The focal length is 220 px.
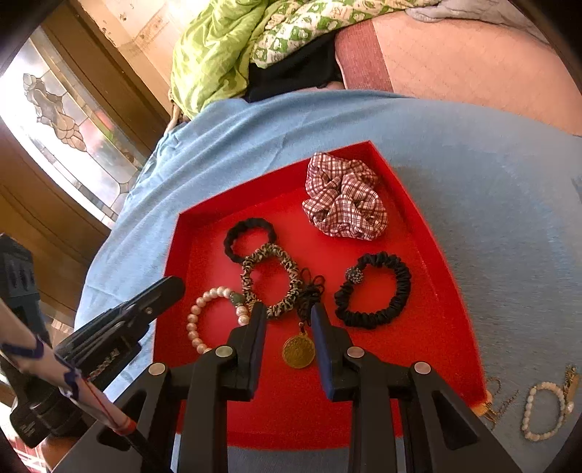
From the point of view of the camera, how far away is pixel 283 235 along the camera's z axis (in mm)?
213

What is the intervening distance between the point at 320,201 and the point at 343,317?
93 mm

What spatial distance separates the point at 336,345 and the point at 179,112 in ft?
2.56

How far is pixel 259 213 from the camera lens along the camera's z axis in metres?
0.24

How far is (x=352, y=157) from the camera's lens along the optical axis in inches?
8.12

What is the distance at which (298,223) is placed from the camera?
0.702 ft

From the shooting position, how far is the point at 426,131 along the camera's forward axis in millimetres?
225

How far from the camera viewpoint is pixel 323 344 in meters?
0.09

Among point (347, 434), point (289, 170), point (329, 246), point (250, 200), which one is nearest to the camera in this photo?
point (347, 434)

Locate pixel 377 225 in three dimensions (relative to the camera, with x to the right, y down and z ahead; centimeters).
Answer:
(6.7, -1.9, 15.6)

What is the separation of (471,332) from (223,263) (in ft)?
0.72

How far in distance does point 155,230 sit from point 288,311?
0.27 metres

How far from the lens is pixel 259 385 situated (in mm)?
147

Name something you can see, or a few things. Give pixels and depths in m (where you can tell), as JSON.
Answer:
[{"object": "plaid scrunchie", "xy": [342, 196], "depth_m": 0.167}, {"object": "black hair tie", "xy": [228, 243]}, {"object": "gold pendant", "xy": [298, 351], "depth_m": 0.148}, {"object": "red tray", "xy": [170, 254], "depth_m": 0.219}, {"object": "white bead bracelet", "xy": [538, 415]}, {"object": "leopard-print scrunchie", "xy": [251, 265], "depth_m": 0.194}]

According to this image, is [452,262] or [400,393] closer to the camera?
[400,393]

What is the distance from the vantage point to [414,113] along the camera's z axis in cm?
25.6

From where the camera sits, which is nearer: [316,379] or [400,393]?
[400,393]

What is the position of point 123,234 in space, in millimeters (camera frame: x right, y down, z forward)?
(-334, -33, 365)
